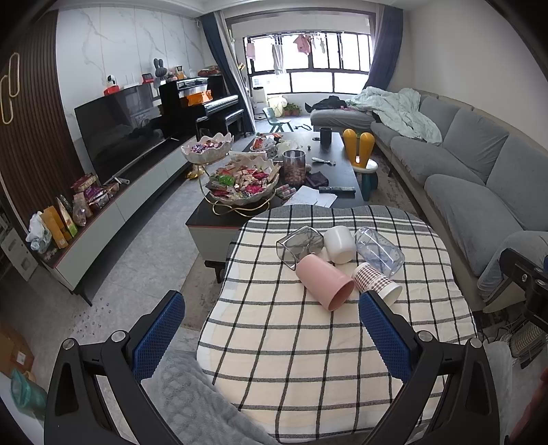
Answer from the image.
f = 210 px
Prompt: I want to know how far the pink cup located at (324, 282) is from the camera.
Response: 36.3 cm

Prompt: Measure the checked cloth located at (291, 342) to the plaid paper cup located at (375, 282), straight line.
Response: 18.9 cm

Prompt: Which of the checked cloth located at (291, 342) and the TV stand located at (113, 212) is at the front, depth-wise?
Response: The checked cloth

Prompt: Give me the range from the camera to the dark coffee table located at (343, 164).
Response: 107.9 cm

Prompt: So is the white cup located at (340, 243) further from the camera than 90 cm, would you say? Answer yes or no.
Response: No

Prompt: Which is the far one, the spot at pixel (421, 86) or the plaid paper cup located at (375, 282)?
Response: The spot at pixel (421, 86)

